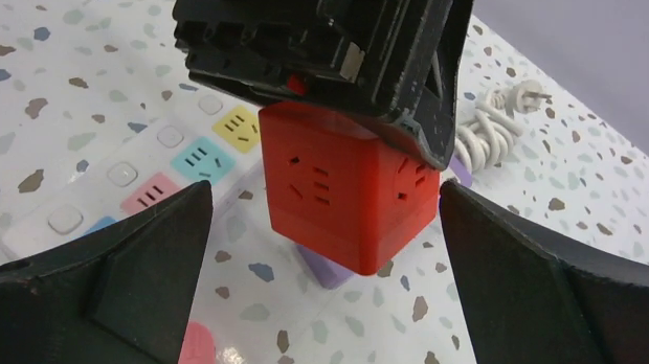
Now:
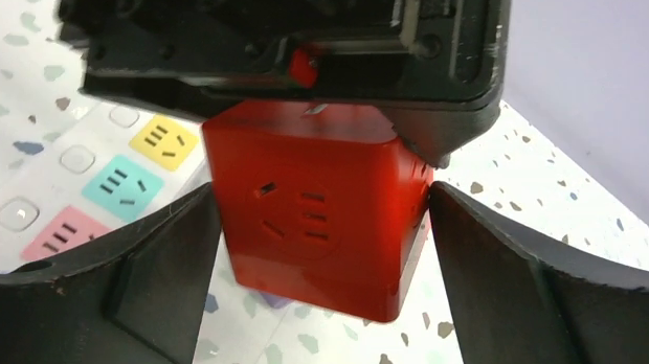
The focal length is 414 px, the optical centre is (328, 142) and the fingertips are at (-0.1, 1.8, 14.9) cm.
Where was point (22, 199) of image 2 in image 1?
[126, 163]
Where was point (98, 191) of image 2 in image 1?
[183, 164]
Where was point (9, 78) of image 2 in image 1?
[131, 74]
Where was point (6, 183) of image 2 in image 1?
[117, 150]
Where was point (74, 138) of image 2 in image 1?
[170, 121]
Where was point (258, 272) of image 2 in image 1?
[286, 223]
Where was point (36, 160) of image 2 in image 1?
[139, 135]
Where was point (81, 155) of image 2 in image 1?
[173, 134]
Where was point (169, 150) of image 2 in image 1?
[243, 135]
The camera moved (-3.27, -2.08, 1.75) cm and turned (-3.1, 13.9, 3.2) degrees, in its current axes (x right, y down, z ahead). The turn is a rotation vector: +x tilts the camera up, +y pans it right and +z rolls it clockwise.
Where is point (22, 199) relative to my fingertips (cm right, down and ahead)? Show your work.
Match in image 1: (126, 163)
Lens distortion: small
Without the rotation = (126, 163) rotated by (3.1, -13.9, -3.2) degrees = (-16, 158)
Disparity in y = 158 - 199 = -41 px
Pixels from centre = 158 - 142 = 16 px
Depth = (focal length * move down - pixels from centre * move ahead) / disparity = (414 * (-2.08) - 16 * 1.75) / (-41) = (-861.12 - 28) / (-41) = -889.12 / (-41) = 21.7 cm
Right of the camera: about -16.3 cm
Down from the camera: about 3.0 cm
Offset = (right, down, depth) - fingertips = (-16.3, 3.0, 21.7) - (-0.1, 1.8, 14.9) = (-16.2, 1.2, 6.8) cm
Is that point where the fingertips would close? no
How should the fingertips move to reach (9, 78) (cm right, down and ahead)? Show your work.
Match in image 1: (131, 74)
Lens distortion: small, but the point shifts too little to triangulate reliably
Estimated depth: about 27.6 cm
Right of the camera: about -21.6 cm
Down from the camera: about -4.3 cm
Offset = (right, down, depth) - fingertips = (-21.6, -4.3, 27.6) - (-0.1, 1.8, 14.9) = (-21.5, -6.1, 12.7) cm
Is that point where the fingertips would close? no
